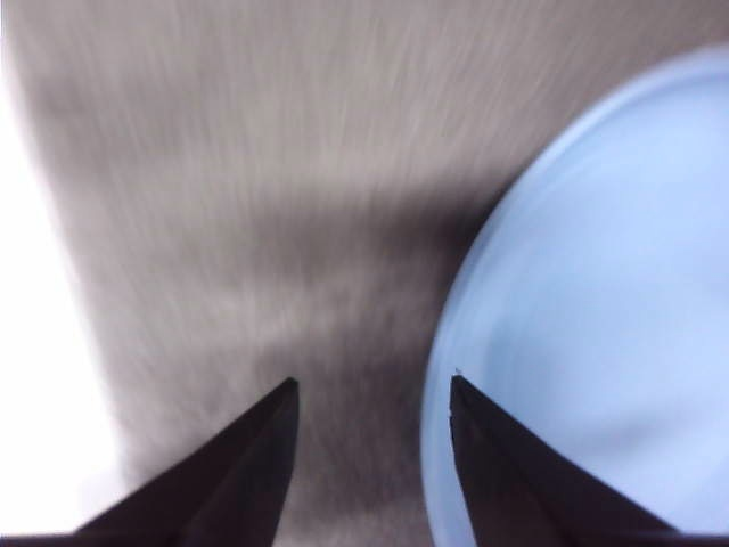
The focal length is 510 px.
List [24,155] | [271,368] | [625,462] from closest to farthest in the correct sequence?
1. [24,155]
2. [271,368]
3. [625,462]

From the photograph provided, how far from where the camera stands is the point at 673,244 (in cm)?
16.6

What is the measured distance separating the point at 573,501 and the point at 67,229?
4.73 inches

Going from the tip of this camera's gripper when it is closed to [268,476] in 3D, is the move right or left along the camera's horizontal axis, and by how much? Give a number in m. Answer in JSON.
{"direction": "left", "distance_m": 0.021}

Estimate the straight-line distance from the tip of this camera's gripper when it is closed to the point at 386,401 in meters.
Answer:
0.032

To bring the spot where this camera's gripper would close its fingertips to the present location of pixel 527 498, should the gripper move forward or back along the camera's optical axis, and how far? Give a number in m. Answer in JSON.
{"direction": "back", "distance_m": 0.049}

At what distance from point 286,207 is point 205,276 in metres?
0.027

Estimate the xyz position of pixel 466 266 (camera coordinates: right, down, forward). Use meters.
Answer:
(0.027, -0.002, 0.152)

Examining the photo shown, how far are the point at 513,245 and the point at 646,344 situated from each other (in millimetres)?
61

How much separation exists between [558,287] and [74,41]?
142 mm

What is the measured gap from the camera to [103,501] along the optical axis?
0.135 metres

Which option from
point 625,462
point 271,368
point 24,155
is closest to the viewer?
point 24,155

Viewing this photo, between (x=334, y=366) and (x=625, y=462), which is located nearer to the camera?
(x=334, y=366)

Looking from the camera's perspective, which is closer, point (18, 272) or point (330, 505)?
point (18, 272)

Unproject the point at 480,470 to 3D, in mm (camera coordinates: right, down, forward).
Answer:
(20, 37, 97)

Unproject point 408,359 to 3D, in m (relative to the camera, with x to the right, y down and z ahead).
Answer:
(0.010, 0.026, 0.153)

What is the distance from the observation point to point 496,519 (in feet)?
0.295

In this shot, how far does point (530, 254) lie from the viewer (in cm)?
15.2

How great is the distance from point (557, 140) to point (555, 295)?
4.6 centimetres

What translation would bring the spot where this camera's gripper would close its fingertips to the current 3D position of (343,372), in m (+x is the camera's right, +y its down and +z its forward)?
(-0.010, -0.001, 0.025)

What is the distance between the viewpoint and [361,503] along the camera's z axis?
15.6 cm

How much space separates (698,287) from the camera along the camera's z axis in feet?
0.564

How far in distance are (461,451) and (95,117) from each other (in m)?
0.112

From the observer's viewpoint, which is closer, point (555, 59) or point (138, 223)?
point (138, 223)

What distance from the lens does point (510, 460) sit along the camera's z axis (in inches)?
3.24

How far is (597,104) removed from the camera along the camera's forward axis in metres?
0.156

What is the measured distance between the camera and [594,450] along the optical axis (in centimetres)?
16.9
